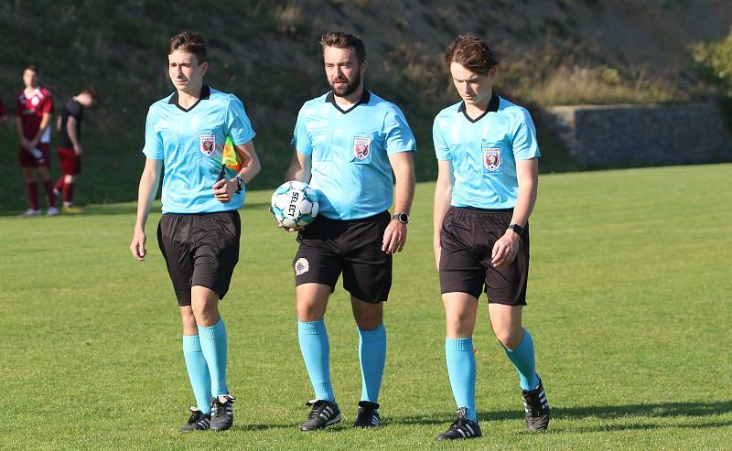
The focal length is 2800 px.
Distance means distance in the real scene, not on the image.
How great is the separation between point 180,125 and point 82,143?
48568 mm

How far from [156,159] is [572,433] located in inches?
105

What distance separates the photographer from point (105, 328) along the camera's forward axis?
73.9 ft

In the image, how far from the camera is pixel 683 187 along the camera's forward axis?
186ft

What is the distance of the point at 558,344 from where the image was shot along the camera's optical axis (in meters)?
20.8

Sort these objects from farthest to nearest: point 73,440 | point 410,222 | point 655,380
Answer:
point 410,222, point 655,380, point 73,440

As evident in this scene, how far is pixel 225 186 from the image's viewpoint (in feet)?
46.4

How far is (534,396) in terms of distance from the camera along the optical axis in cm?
1457

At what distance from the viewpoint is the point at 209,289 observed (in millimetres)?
14250

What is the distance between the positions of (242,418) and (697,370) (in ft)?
13.8

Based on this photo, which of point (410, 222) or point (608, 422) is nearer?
point (608, 422)

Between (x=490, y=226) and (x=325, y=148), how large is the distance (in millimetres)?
1096

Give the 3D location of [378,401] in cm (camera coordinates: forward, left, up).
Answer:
(1648, -7, -103)

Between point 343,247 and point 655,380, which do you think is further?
point 655,380

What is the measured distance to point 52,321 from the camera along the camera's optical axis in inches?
917

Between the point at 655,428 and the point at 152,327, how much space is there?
9.09 m

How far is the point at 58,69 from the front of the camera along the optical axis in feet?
226

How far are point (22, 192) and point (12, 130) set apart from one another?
23.9 ft

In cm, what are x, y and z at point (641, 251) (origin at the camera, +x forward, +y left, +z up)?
(3441, -339, -31)

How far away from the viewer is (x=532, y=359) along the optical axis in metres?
14.7

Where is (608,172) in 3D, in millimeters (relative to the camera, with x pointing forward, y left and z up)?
(76250, -6586, 1444)

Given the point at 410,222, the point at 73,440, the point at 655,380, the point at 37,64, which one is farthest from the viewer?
the point at 37,64

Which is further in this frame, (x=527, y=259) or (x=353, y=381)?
(x=353, y=381)
